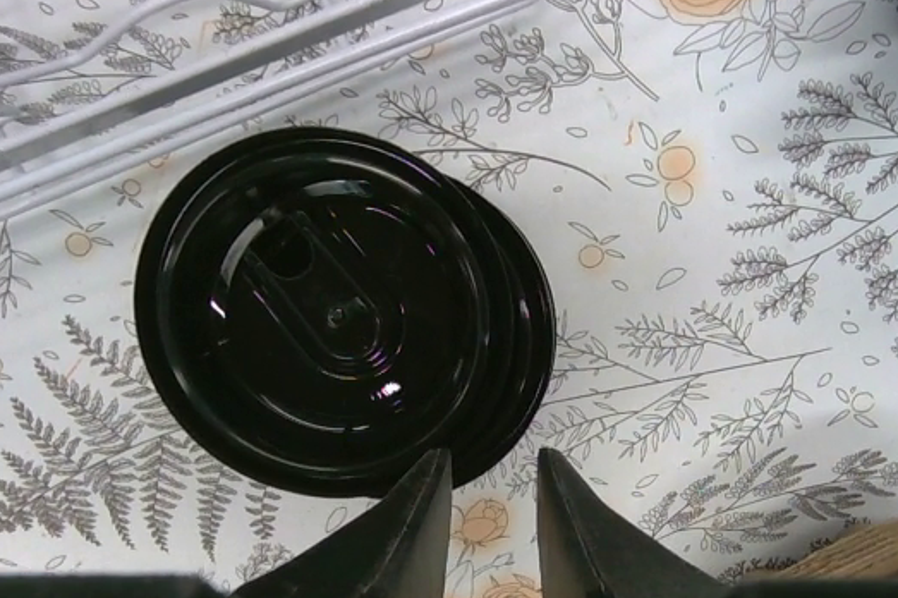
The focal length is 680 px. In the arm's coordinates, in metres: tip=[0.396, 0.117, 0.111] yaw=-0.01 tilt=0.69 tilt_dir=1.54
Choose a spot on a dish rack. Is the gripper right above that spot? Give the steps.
Dish rack: pixel (23, 153)
Spot straight below the gripper: (492, 432)
Offset right in the picture ≈ -0.157 m
Offset up in the picture ≈ 0.079 m
Picture right, in the arm's axes = (cos(yaw), sin(yaw)) = (cos(-0.01), sin(-0.01)) = (1.000, -0.010)
Picture up, in the arm's axes = (-sin(yaw), cos(yaw)) = (0.010, 1.000)
Move = offset right · picture right + offset up · picture up = -0.157 · (1.000, -0.010) + 0.079 · (0.010, 1.000) = (-0.156, 0.081) m
Target = tip + move = (0.396, 0.117) + (-0.156, 0.081) = (0.240, 0.198) m
Length of the move = √((-0.156)² + 0.081²) = 0.176 m
Lined up (within 0.02 m)? 0.176 ≥ 0.02, so no
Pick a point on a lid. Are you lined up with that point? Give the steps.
Lid: pixel (332, 322)
Spot straight below the gripper: (492, 432)
Offset right in the picture ≈ -0.041 m
Offset up in the picture ≈ 0.030 m
Picture right, in the arm's axes = (cos(yaw), sin(yaw)) = (cos(-0.01), sin(-0.01)) = (1.000, -0.010)
Picture up, in the arm's axes = (-sin(yaw), cos(yaw)) = (0.010, 1.000)
Move = offset right · picture right + offset up · picture up = -0.041 · (1.000, -0.010) + 0.030 · (0.010, 1.000) = (-0.041, 0.030) m
Target = tip + move = (0.396, 0.117) + (-0.041, 0.030) = (0.355, 0.147) m
Length of the move = √((-0.041)² + 0.030²) = 0.051 m
Lined up (within 0.02 m)? 0.051 ≥ 0.02, so no
